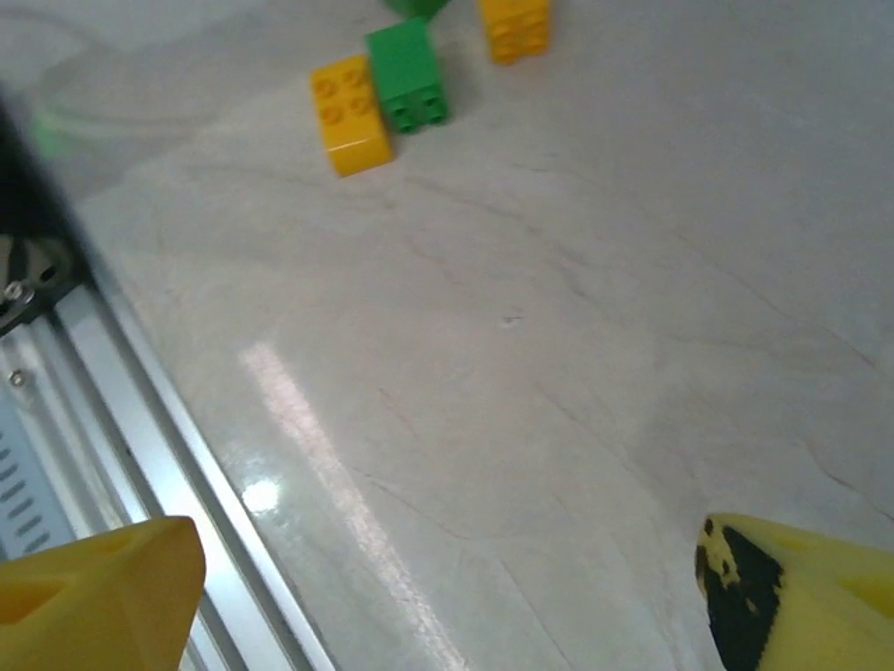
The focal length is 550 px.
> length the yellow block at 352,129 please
2.3 in.
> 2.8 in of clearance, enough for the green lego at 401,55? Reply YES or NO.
YES.
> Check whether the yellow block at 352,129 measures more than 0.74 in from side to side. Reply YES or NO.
YES.
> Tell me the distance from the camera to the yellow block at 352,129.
11.0 in.
